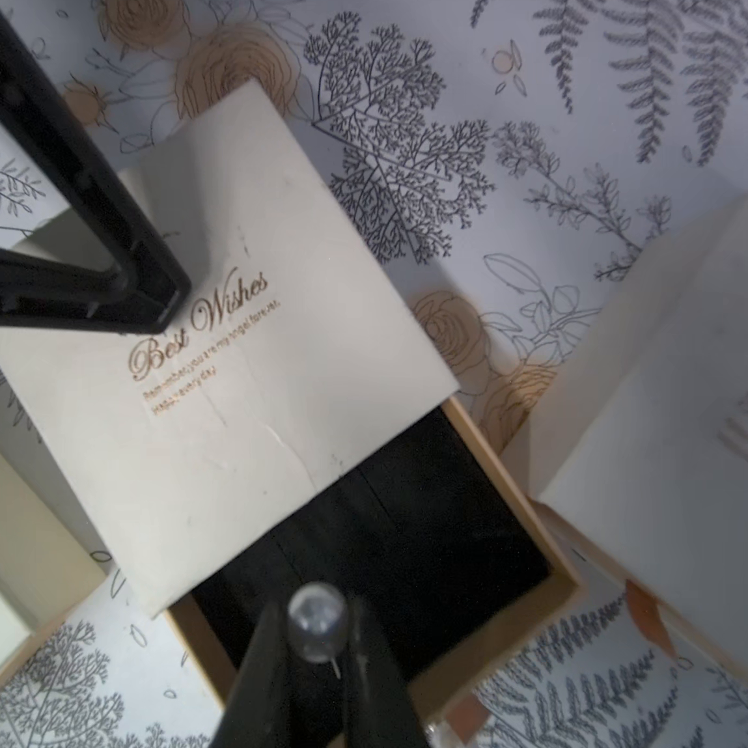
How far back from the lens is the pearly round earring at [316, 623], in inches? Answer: Approximately 3.4 inches.
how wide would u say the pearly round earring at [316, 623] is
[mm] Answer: Approximately 12 millimeters.
